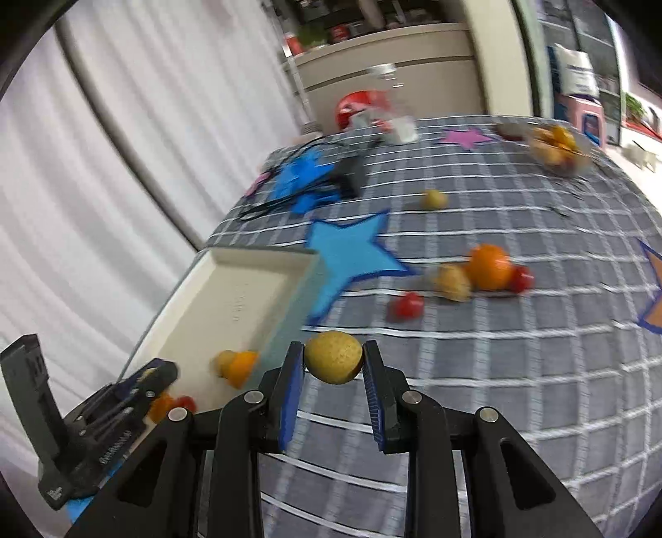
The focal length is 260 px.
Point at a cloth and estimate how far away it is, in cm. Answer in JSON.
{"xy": [517, 393], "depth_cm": 12.8}
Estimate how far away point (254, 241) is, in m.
0.37
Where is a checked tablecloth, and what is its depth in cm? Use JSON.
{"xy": [517, 373], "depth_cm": 13.6}
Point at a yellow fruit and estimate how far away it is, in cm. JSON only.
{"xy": [333, 357], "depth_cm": 10.5}
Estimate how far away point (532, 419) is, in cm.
11.1
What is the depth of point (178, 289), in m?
0.31
